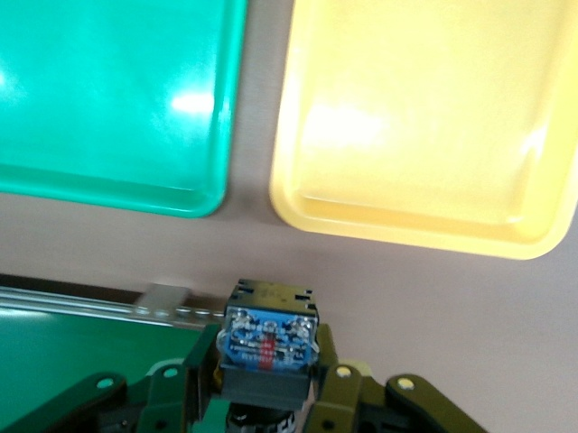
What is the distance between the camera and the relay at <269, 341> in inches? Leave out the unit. 5.2
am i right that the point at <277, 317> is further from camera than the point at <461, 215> No
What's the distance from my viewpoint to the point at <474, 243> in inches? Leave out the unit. 12.2
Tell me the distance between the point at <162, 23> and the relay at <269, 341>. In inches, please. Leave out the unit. 10.9
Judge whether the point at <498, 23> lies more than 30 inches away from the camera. No
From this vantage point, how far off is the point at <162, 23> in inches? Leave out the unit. 11.3
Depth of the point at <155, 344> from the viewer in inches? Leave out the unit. 10.5
